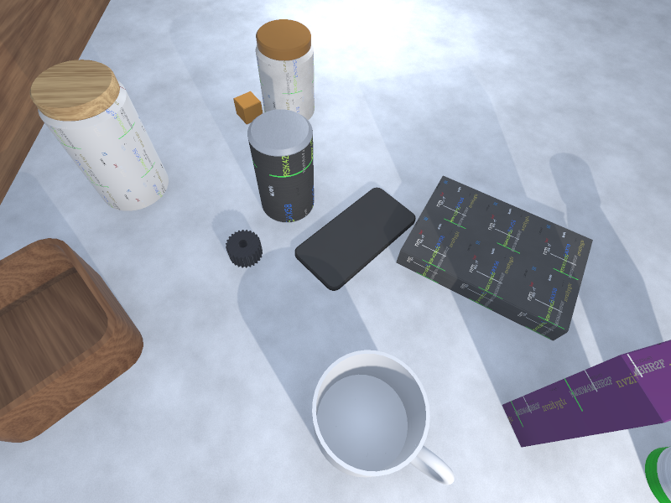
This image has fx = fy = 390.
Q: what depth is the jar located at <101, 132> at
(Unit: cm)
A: 37.9 centimeters
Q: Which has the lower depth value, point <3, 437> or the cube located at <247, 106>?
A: point <3, 437>
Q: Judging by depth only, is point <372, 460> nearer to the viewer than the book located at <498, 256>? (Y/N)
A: Y
